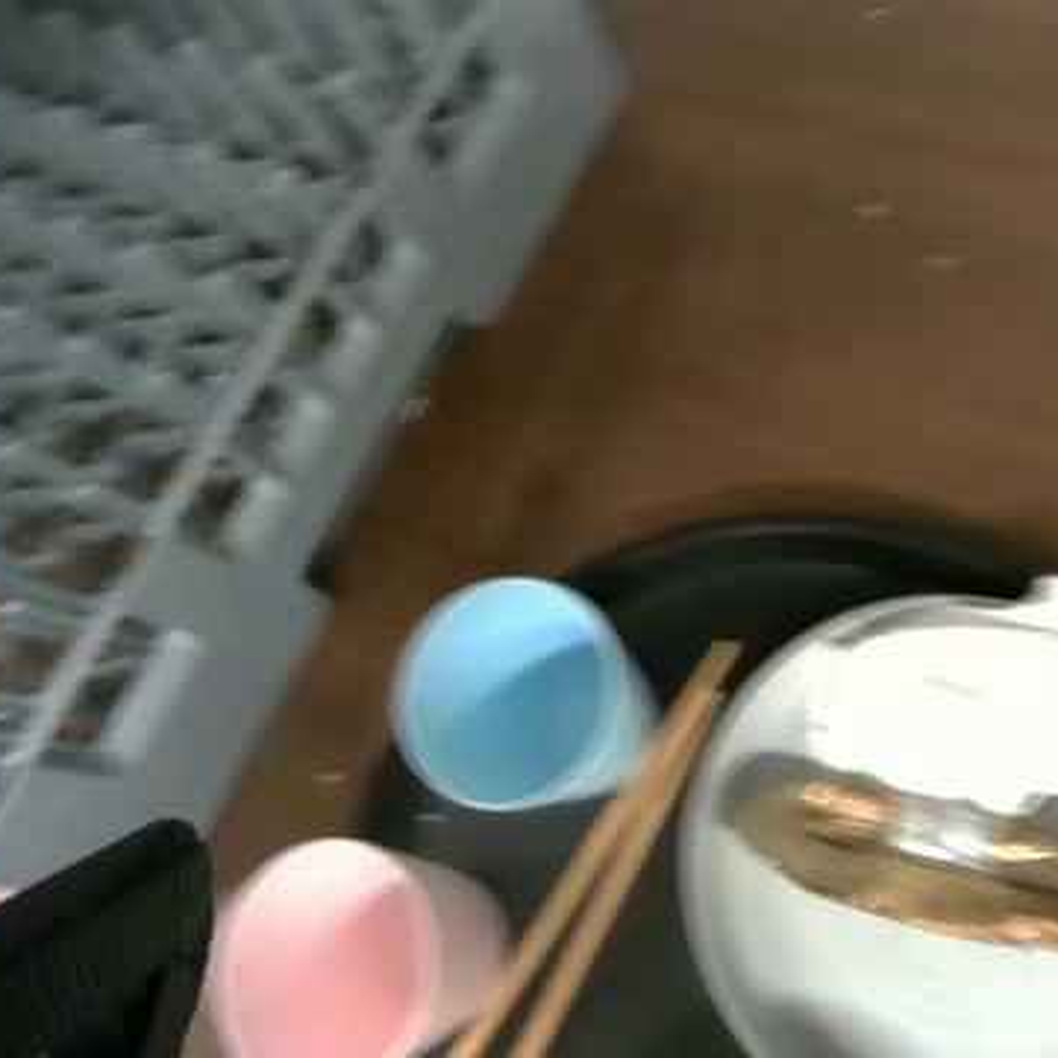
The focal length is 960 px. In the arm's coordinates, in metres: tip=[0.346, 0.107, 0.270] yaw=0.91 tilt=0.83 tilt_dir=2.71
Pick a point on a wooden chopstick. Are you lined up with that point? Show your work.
Wooden chopstick: pixel (627, 824)
Where the gripper would land if lowered vertically: (833, 893)
Gap right in the picture ≈ -0.079 m
Gap up in the picture ≈ 0.025 m
Picture right, in the arm's axes = (cos(yaw), sin(yaw)) = (cos(0.91), sin(0.91)) = (0.614, 0.790)
Picture up, in the arm's axes = (-sin(yaw), cos(yaw)) = (-0.790, 0.614)
Move = gap right · picture right + gap up · picture up = -0.079 · (0.614, 0.790) + 0.025 · (-0.790, 0.614) = (-0.068, -0.047) m
New position = tip + move = (0.346, 0.107) + (-0.068, -0.047) = (0.278, 0.060) m
Distance to move = √((-0.068)² + (-0.047)²) = 0.083 m
Lined up (within 0.02 m)? 0.083 ≥ 0.02, so no
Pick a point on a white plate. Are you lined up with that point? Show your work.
White plate: pixel (836, 983)
Where the gripper would land if lowered vertically: (833, 893)
Gap right in the picture ≈ -0.001 m
Gap up in the picture ≈ -0.029 m
Picture right, in the arm's axes = (cos(yaw), sin(yaw)) = (cos(0.91), sin(0.91)) = (0.614, 0.790)
Picture up, in the arm's axes = (-sin(yaw), cos(yaw)) = (-0.790, 0.614)
Move = gap right · picture right + gap up · picture up = -0.001 · (0.614, 0.790) + (-0.029) · (-0.790, 0.614) = (0.022, -0.019) m
New position = tip + move = (0.346, 0.107) + (0.022, -0.019) = (0.368, 0.088) m
Distance to move = √(0.022² + (-0.019)²) = 0.029 m
Lined up (within 0.02 m)? 0.029 ≥ 0.02, so no
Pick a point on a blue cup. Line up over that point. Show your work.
Blue cup: pixel (524, 715)
Where the gripper would land if lowered vertically: (833, 893)
Gap right in the picture ≈ -0.110 m
Gap up in the picture ≈ 0.062 m
Picture right, in the arm's axes = (cos(yaw), sin(yaw)) = (cos(0.91), sin(0.91)) = (0.614, 0.790)
Picture up, in the arm's axes = (-sin(yaw), cos(yaw)) = (-0.790, 0.614)
Move = gap right · picture right + gap up · picture up = -0.110 · (0.614, 0.790) + 0.062 · (-0.790, 0.614) = (-0.117, -0.049) m
New position = tip + move = (0.346, 0.107) + (-0.117, -0.049) = (0.229, 0.058) m
Distance to move = √((-0.117)² + (-0.049)²) = 0.127 m
Already lined up (within 0.02 m)? 0.127 ≥ 0.02, so no
